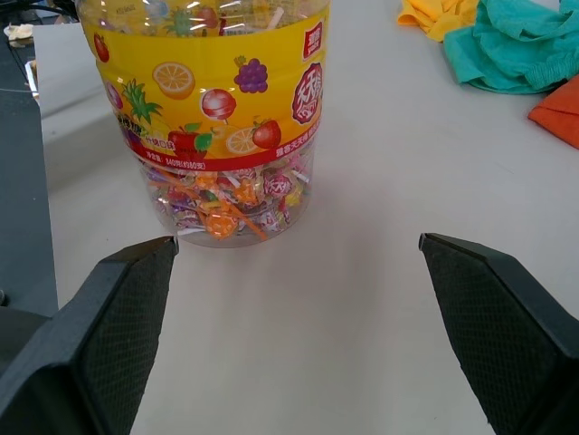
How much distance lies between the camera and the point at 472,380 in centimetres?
7.5

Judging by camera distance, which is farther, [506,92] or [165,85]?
[506,92]

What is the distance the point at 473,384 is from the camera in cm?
7.5

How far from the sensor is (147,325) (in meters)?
0.078

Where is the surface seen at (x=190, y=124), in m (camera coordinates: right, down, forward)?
(-0.041, -0.041, 0.160)

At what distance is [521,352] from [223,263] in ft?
0.590

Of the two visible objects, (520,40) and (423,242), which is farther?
(520,40)

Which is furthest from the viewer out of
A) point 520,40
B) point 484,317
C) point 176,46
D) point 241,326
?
point 520,40

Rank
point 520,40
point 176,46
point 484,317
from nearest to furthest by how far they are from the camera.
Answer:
point 484,317 < point 176,46 < point 520,40

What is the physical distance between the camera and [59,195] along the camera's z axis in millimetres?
258

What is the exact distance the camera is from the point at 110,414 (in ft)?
0.202

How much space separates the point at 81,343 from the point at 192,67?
0.390 ft

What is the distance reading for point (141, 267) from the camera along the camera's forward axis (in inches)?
3.02

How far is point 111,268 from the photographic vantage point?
0.072 metres

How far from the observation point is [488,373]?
0.231ft

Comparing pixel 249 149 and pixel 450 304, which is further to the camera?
pixel 249 149

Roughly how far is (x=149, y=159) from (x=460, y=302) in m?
0.154

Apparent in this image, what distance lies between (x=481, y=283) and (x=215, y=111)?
12.5cm

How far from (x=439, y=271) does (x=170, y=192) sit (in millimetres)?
153

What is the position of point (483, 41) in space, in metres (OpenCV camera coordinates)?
(0.229, -0.198, 0.400)

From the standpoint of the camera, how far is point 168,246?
94 mm

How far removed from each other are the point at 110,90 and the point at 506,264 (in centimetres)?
17.0

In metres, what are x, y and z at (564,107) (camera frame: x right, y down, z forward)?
(0.255, -0.097, 0.317)
